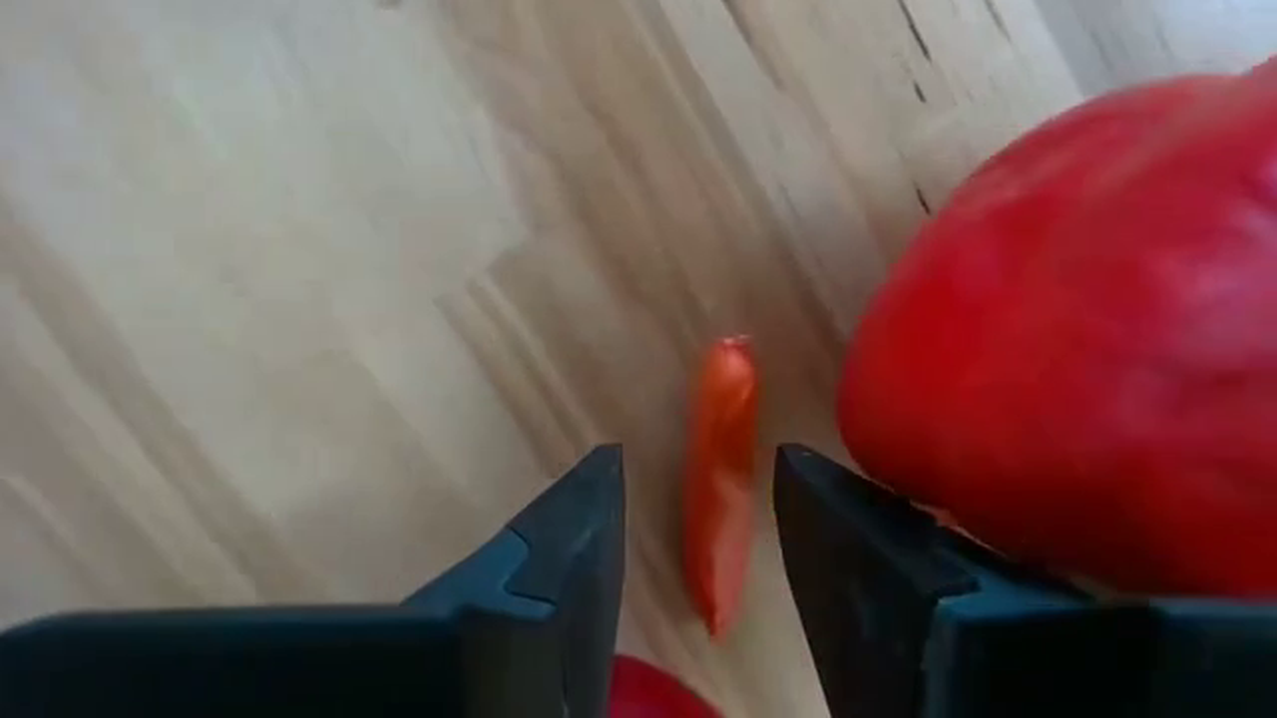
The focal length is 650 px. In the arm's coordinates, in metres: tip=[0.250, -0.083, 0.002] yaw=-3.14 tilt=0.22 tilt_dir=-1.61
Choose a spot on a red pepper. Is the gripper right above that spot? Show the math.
Red pepper: pixel (1078, 358)
Spot straight below the gripper: (711, 465)
Error right in the image ≈ 0.030 m
Error up in the image ≈ 0.025 m
Image right, in the arm's axes = (cos(yaw), sin(yaw)) = (cos(-3.14), sin(-3.14)) = (-1.000, -0.002)
Image up, in the arm's axes = (-sin(yaw), cos(yaw)) = (0.002, -1.000)
Move = error right × image right + error up × image up = 0.030 × (-1.000, -0.002) + 0.025 × (0.002, -1.000) = (-0.030, -0.025) m
Goal = tip + move = (0.250, -0.083) + (-0.030, -0.025) = (0.220, -0.108) m
Distance to move = √((-0.030)² + (-0.025)²) = 0.039 m
Lined up (within 0.02 m)? 0.039 ≥ 0.02, so no
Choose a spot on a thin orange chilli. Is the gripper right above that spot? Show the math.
Thin orange chilli: pixel (715, 479)
Spot straight below the gripper: (711, 465)
Error right in the image ≈ 0.001 m
Error up in the image ≈ -0.003 m
Image right, in the arm's axes = (cos(yaw), sin(yaw)) = (cos(-3.14), sin(-3.14)) = (-1.000, -0.002)
Image up, in the arm's axes = (-sin(yaw), cos(yaw)) = (0.002, -1.000)
Move = error right × image right + error up × image up = 0.001 × (-1.000, -0.002) + (-0.003) × (0.002, -1.000) = (-0.001, 0.003) m
Goal = tip + move = (0.250, -0.083) + (-0.001, 0.003) = (0.249, -0.080) m
Distance to move = √((-0.001)² + 0.003²) = 0.003 m
Lined up (within 0.02 m)? 0.003 < 0.02, so yes
